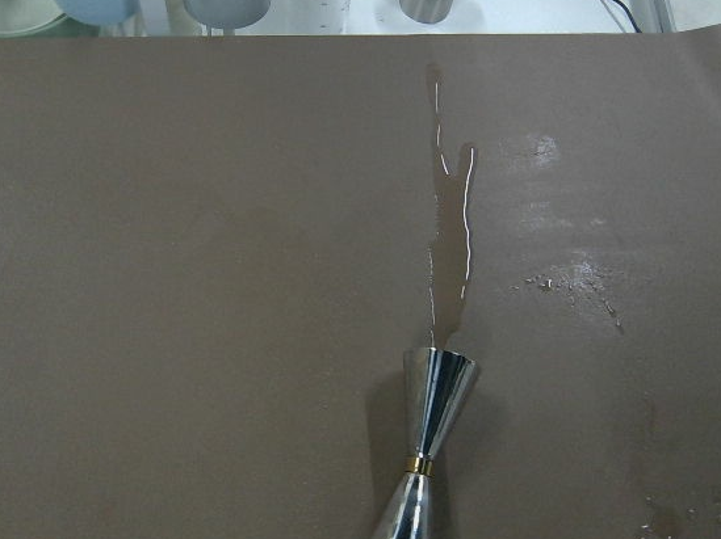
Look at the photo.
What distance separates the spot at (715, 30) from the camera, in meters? 0.542 m.
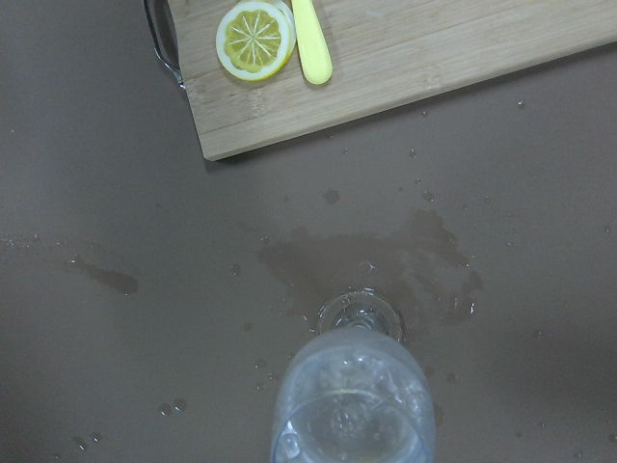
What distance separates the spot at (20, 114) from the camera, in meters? 0.394 m.
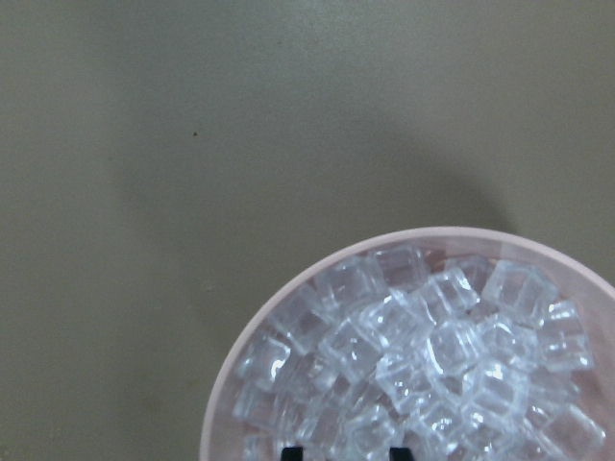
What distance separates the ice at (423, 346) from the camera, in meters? 0.202 m.
